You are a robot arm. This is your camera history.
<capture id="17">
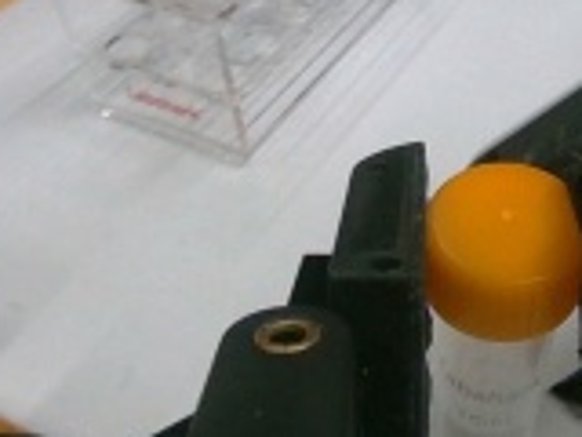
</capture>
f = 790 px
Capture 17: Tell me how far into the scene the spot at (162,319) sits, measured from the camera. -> Close to 285 mm.
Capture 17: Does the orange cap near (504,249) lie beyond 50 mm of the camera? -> Yes.
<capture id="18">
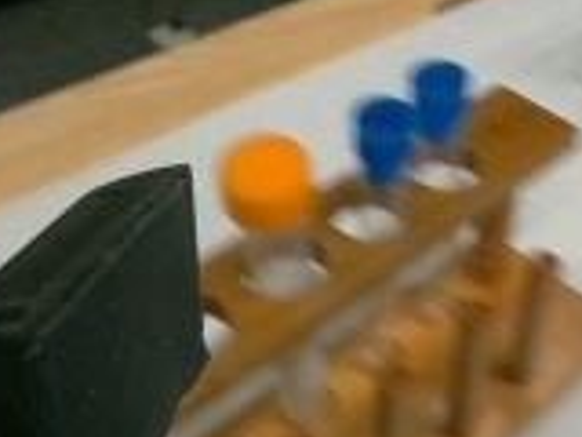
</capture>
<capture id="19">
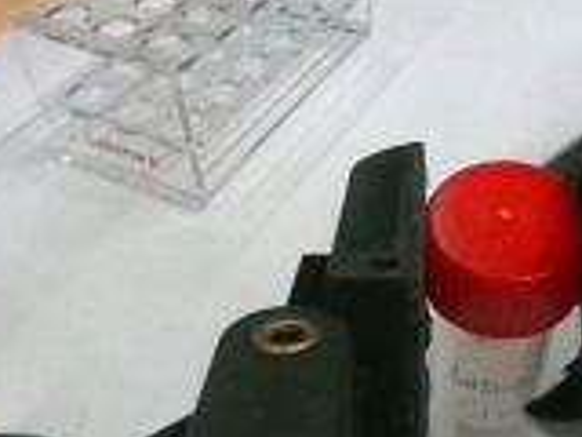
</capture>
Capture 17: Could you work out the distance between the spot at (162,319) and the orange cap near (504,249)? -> roughly 216 mm
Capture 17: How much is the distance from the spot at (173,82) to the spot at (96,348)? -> I get 128 mm.
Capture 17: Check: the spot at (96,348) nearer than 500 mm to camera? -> Yes.
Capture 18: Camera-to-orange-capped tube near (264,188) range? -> Estimated at 175 mm.
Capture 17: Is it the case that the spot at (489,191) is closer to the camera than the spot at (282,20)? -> Yes.
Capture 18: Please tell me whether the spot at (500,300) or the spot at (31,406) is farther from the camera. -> My answer is the spot at (500,300).
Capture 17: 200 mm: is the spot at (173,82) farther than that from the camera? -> Yes.
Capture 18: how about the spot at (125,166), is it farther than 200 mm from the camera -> Yes.
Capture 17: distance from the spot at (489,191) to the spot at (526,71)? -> I'd say 282 mm.
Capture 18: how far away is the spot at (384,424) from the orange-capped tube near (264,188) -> They're about 73 mm apart.
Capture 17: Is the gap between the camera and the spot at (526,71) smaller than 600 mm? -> Yes.
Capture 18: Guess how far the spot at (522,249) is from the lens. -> I'd say 322 mm.
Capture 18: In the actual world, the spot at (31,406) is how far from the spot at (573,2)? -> About 467 mm.
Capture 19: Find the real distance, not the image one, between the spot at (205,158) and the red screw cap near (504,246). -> Roughly 285 mm in a straight line.
